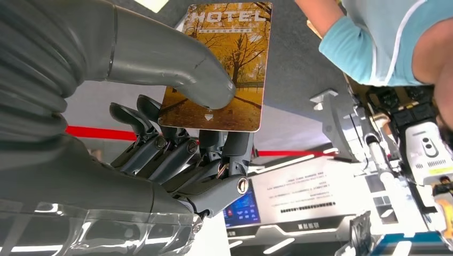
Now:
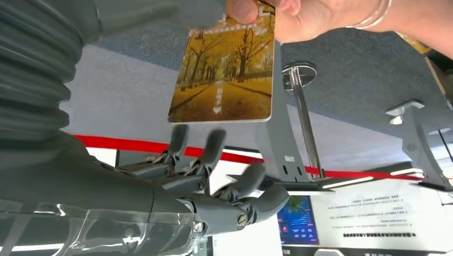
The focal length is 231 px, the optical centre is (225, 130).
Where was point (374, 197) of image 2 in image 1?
[304, 175]
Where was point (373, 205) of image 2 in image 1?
[304, 182]
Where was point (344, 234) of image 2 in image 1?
[281, 211]
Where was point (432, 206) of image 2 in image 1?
[347, 177]
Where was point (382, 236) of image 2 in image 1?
[311, 207]
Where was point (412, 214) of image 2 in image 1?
[332, 186]
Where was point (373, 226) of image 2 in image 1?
[304, 201]
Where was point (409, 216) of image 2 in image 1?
[330, 188]
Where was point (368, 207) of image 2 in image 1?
[300, 185]
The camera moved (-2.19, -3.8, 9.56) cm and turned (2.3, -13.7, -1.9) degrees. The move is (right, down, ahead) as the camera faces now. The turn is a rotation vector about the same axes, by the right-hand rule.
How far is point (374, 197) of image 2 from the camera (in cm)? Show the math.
In image 1: (304, 175)
Lens distortion: small
Without the rotation = (304, 175) rotated by (-2.3, 13.7, 1.9) degrees = (372, 195)
Disparity in x = 372 − 374 = -2 px, too small to triangulate
Estimated depth ≈ 662.3 cm
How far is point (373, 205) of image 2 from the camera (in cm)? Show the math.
In image 1: (304, 182)
Lens distortion: small
Without the rotation = (304, 182) rotated by (-2.3, 13.7, 1.9) degrees = (372, 203)
Disparity in y = 203 − 205 = -2 px, too small to triangulate
Estimated depth ≈ 662.1 cm
